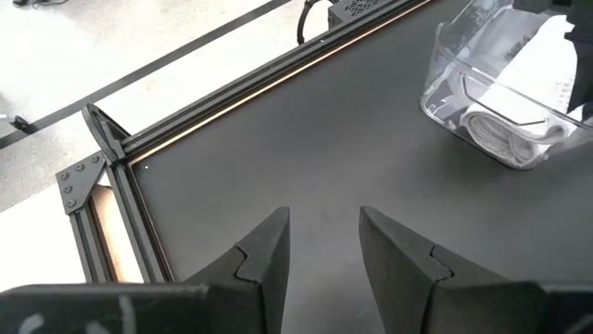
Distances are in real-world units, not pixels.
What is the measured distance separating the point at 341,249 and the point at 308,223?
1.74 inches

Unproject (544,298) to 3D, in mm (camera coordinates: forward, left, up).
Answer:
(36, -29, -15)

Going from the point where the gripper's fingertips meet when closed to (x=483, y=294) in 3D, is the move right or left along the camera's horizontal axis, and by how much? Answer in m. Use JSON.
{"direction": "right", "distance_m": 0.018}

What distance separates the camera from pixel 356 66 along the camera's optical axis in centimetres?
40.6

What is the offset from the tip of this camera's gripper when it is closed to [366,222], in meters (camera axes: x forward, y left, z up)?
(-0.013, -0.011, 0.002)

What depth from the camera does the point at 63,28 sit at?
1729 millimetres

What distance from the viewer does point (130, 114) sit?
141.3 cm

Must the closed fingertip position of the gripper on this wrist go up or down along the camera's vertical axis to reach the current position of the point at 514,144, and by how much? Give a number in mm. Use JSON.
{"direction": "up", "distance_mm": 45}

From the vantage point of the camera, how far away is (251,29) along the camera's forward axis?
5.126 ft

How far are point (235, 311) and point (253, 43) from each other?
1633mm

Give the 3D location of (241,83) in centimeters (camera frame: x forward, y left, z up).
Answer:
(39.4, 7.6, 11.4)

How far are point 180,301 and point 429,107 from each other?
1.221 feet

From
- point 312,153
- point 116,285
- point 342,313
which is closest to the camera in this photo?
point 116,285

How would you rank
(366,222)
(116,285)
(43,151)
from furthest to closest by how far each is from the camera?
1. (43,151)
2. (366,222)
3. (116,285)

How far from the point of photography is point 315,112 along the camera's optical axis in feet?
1.255

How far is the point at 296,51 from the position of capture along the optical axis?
403 millimetres

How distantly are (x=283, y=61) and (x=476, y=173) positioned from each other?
0.275 metres

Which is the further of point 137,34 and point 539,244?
point 137,34

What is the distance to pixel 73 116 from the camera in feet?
4.739

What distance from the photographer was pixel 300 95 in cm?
39.6

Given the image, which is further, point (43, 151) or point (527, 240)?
point (43, 151)

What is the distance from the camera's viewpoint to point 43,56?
1.643 m

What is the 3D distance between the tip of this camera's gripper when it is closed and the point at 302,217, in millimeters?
221

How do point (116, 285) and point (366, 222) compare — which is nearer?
point (116, 285)

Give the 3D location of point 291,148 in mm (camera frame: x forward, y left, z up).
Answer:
(364, 9, 26)

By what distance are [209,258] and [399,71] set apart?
0.328 m

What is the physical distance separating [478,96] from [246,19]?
1.567 meters
